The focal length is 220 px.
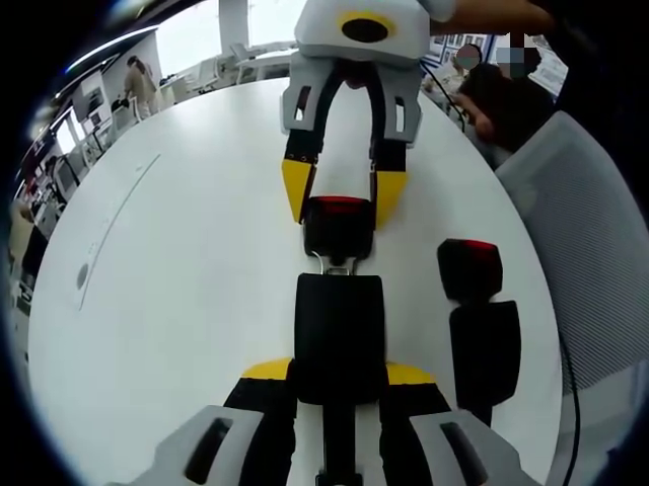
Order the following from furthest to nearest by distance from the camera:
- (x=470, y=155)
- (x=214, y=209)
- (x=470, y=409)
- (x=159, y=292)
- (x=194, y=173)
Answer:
(x=470, y=155)
(x=194, y=173)
(x=214, y=209)
(x=159, y=292)
(x=470, y=409)

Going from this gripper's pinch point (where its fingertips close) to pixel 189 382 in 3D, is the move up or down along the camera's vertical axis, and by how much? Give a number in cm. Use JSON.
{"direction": "down", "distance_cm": 3.0}

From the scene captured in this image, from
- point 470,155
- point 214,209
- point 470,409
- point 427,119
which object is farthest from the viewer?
point 427,119

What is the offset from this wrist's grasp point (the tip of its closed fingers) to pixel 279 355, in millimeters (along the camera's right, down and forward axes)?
(-39, 4, 11)

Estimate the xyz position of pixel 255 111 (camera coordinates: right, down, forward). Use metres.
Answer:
(-0.146, -0.270, 0.308)

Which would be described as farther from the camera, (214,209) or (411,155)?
(411,155)

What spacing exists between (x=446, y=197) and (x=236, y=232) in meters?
0.213

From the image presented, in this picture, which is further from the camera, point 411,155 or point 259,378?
point 411,155

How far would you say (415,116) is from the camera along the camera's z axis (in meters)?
0.121

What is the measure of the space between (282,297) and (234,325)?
4.0cm

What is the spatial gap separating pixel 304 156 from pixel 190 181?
169mm

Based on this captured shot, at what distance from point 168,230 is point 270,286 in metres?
0.135

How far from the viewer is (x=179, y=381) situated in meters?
0.108

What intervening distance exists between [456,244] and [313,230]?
10.8 centimetres

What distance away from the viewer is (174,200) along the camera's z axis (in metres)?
0.192

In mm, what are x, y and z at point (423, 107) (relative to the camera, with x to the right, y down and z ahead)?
(193, -330, 356)

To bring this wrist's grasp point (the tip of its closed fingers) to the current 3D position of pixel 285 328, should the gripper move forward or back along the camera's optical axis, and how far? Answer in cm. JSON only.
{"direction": "forward", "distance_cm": 2.0}

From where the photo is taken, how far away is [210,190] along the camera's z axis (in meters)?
0.198

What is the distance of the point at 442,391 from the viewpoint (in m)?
0.115

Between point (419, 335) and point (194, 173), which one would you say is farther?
point (194, 173)

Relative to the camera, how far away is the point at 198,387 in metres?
0.109

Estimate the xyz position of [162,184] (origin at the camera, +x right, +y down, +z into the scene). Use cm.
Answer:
(-23.1, -10.0, 20.8)

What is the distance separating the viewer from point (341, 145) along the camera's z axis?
0.241m

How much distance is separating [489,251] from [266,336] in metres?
0.175

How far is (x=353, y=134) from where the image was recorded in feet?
0.850

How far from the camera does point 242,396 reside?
6.7cm

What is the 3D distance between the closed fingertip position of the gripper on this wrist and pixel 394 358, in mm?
39
